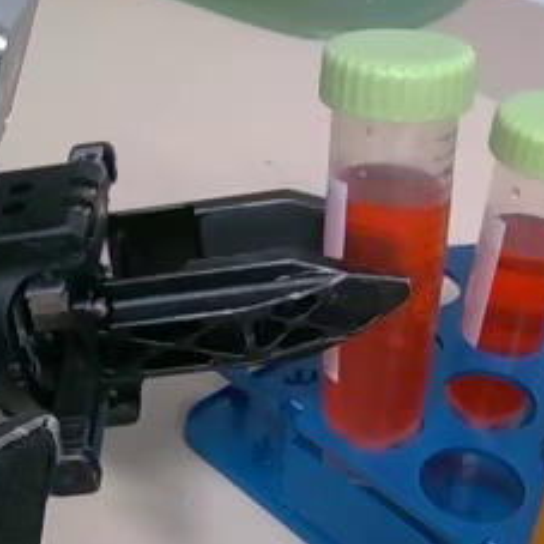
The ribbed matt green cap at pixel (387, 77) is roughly 33 millimetres across.
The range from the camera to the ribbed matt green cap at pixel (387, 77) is 195 millimetres.
